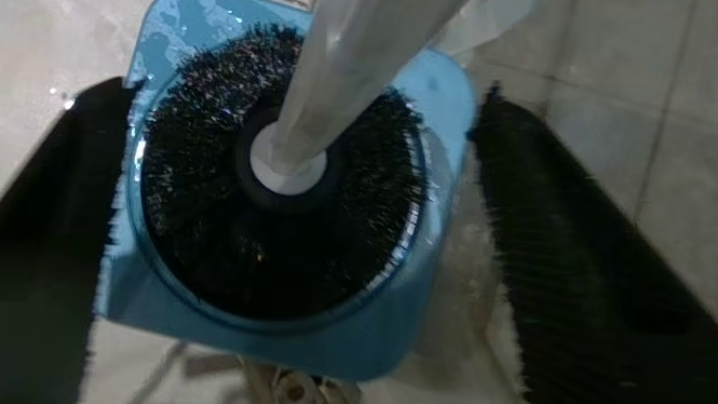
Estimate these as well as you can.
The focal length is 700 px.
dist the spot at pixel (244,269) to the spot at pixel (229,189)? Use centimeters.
2.3 centimeters or so.
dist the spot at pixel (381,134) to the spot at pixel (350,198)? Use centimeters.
2.0 centimeters or so.
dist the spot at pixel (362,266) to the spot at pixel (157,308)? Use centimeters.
5.9 centimeters or so.
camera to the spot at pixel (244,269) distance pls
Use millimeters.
About 193 millimeters from the camera.
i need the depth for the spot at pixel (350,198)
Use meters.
The spot at pixel (350,198) sits about 0.198 meters away.
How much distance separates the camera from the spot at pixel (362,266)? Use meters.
0.201 meters, roughly.
